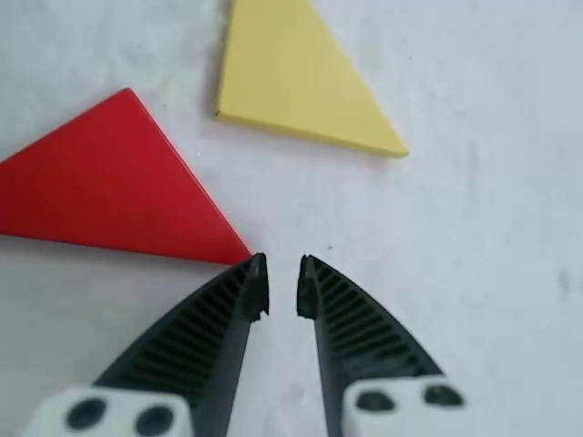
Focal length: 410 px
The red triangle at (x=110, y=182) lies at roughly 12.4 cm from the camera.
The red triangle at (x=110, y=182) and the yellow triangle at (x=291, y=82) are 6.6 cm apart.
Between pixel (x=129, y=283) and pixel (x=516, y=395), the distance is 15.8 cm.
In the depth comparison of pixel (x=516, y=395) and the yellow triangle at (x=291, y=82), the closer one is the yellow triangle at (x=291, y=82).
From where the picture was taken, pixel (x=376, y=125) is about 14.6 cm away.
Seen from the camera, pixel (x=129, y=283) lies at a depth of 13.4 cm.
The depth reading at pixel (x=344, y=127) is 14.3 cm.
